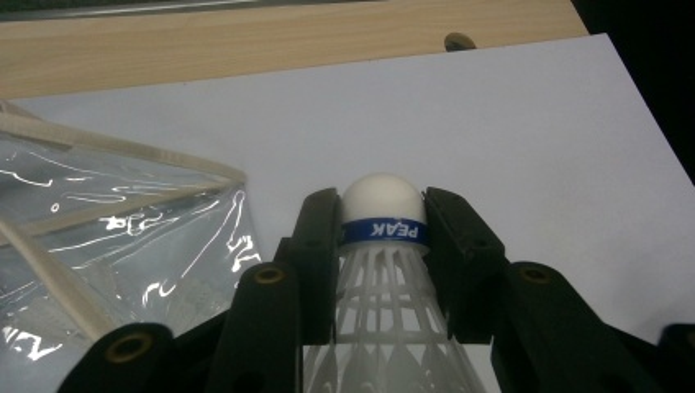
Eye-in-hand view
Tell me the distance from the viewpoint to the white plastic shuttlecock at (382,246). Answer: approximately 8.8cm
Tell me the distance from the viewpoint to the bag at (123,238). Answer: approximately 28.8cm
Tell me the distance from the viewpoint to point (238,221). Answer: approximately 31.7cm
Tell me the distance from the viewpoint to point (295,310). Answer: approximately 6.2cm
Tell me the distance from the viewpoint to point (620,103). Answer: approximately 49.5cm
Tell me the distance from the viewpoint to point (253,90). Answer: approximately 35.8cm
Is point (187,375) or point (653,72) the nearer one? Answer: point (187,375)
In three-dimensional space, how far apart are the white plastic shuttlecock at (382,246) and point (295,310)? Answer: approximately 3.3cm
